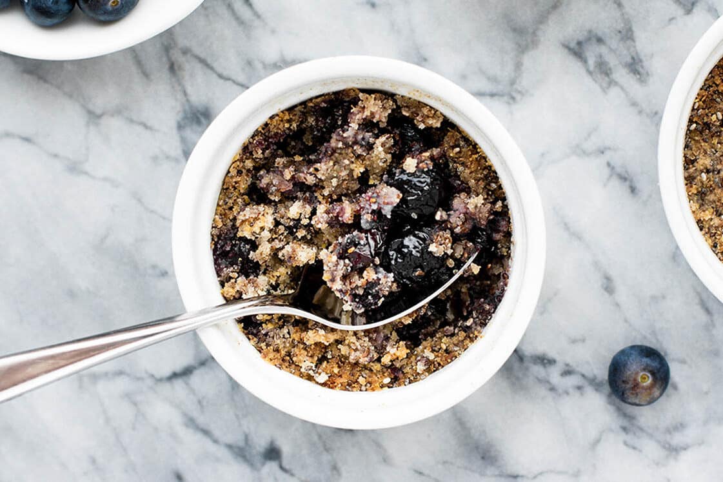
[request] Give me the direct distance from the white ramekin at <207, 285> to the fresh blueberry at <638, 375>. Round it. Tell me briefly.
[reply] Looks like 5 inches.
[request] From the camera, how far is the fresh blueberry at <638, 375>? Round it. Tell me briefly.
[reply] About 13 inches.
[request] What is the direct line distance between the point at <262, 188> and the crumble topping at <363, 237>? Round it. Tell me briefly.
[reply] Straight line: 1 inch.
